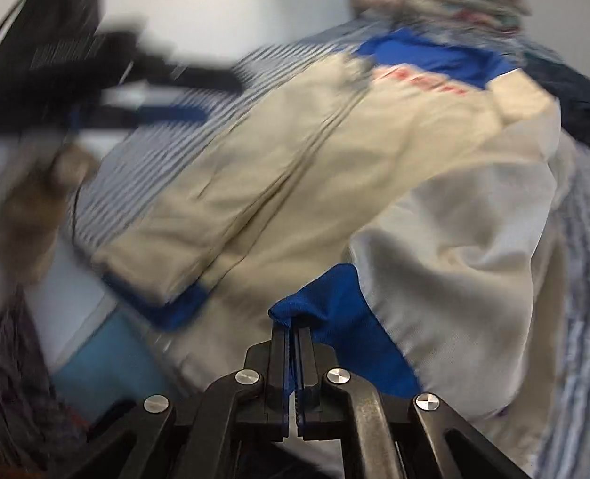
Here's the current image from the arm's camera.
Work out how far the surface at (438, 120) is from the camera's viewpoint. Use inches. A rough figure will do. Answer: Looks like 13 in.
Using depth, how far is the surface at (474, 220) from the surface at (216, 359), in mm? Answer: 208 mm
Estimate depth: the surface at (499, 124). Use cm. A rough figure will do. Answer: I'd estimate 31 cm.
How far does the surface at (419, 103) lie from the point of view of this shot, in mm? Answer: The surface at (419, 103) sits about 357 mm away.
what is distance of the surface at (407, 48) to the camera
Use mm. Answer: Maybe 505 mm.
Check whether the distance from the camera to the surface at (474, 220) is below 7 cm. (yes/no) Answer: no
